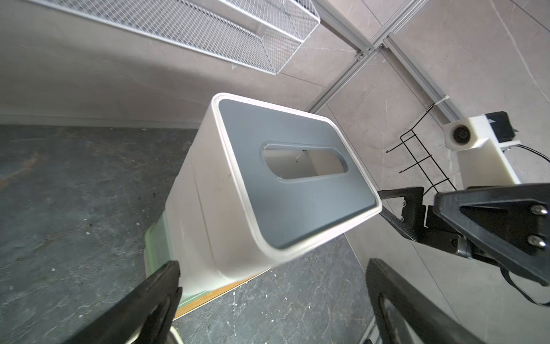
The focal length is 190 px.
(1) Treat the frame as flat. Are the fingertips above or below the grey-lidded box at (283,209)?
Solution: Below.
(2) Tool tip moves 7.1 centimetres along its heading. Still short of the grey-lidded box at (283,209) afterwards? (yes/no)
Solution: No.
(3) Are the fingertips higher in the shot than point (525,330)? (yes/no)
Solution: Yes.
